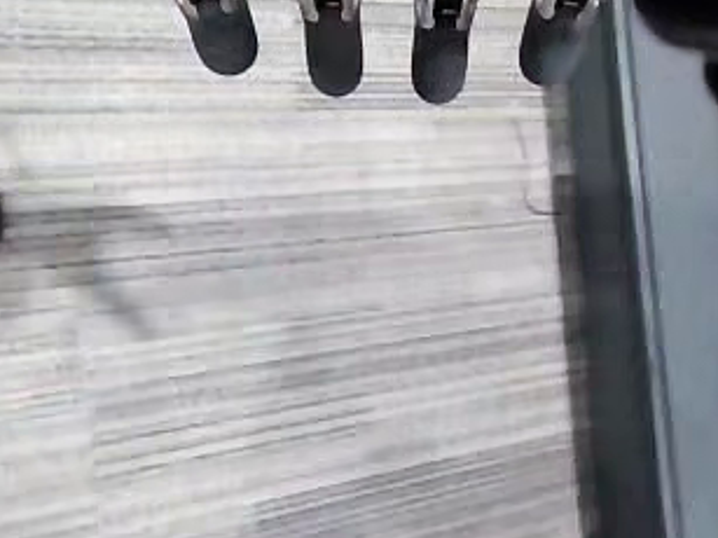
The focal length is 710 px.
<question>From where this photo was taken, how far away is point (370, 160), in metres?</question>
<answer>It's about 0.636 metres away.</answer>
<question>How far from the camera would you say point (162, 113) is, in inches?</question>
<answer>About 22.8 inches from the camera.</answer>
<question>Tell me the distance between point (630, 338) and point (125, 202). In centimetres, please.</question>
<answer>Estimated: 44.8 centimetres.</answer>
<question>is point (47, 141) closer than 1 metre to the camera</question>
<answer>Yep.</answer>
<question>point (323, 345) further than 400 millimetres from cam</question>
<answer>Yep.</answer>
